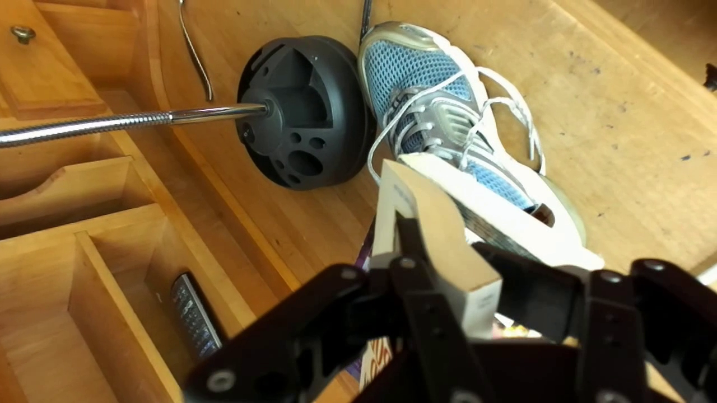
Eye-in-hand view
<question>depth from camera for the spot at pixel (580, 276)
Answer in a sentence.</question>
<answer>The range from the camera to the spot at pixel (580, 276) is 11.9 cm.</answer>
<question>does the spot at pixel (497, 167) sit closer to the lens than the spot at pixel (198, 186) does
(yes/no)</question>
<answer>yes</answer>
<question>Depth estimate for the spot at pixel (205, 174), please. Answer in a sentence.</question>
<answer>The z-distance from the camera to the spot at pixel (205, 174) is 64.2 cm.</answer>
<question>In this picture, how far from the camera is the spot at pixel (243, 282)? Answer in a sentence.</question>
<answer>From the lens, the spot at pixel (243, 282) is about 59.3 cm away.</answer>
